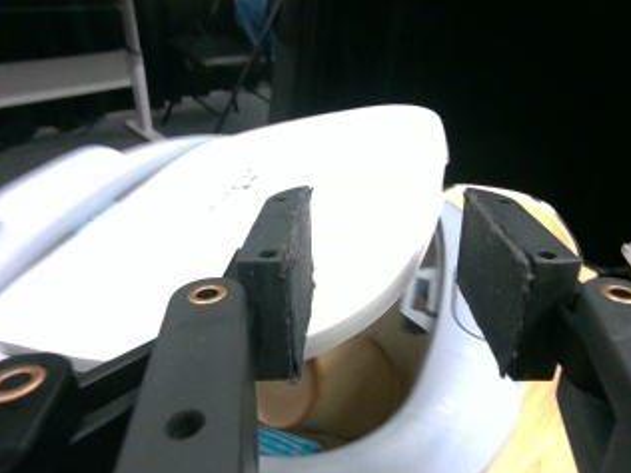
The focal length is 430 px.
Say the depth of the surface at (232, 78).
Answer:
238 centimeters
Say which is nearer to the lens: the surface at (620, 30) or the surface at (180, 424).
Answer:
the surface at (180, 424)
Now find how far the surface at (232, 78) is from the surface at (530, 344).
Answer:
250 centimeters
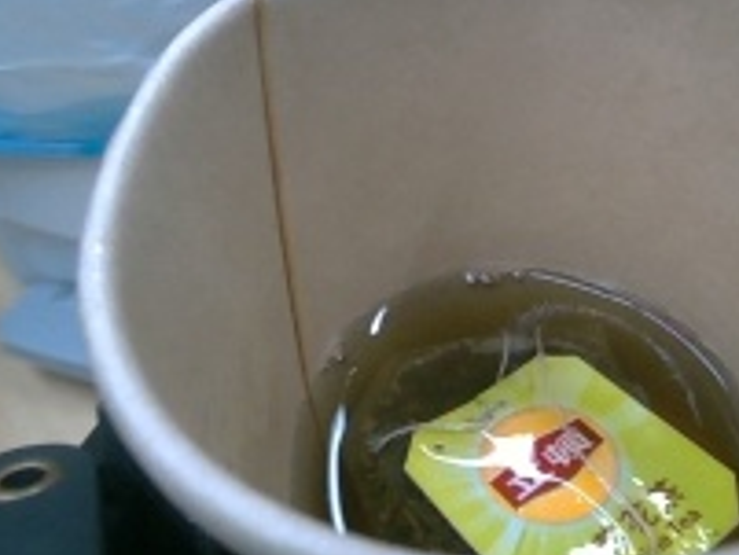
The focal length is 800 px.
Say the depth of the surface at (86, 178).
Answer:
30 centimeters
Say which is nearer to the lens: the surface at (487, 222) or the surface at (104, 16).
Answer:
the surface at (487, 222)
Now find how far the paper cup at (593, 181) is from the surface at (104, 16).
Answer:
17 centimeters
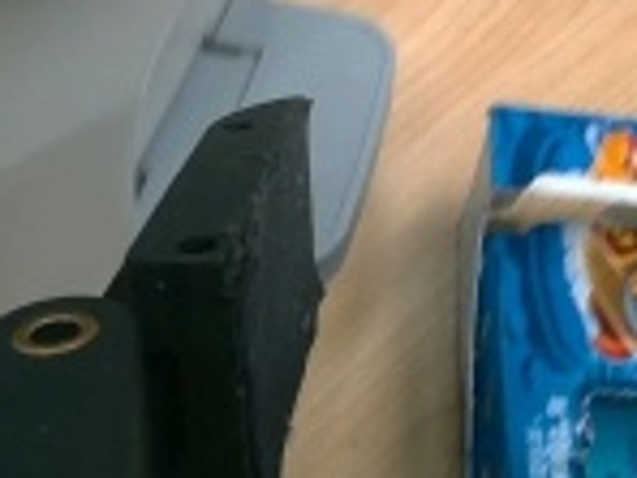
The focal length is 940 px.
Say the depth of the surface at (225, 445).
Answer:
9 centimeters
Say which is nearer to the lens: the surface at (36, 92) or the surface at (36, 342).
Answer:
the surface at (36, 342)
Now find how far the surface at (363, 450) is from the surface at (36, 342).
Answer:
11 centimeters
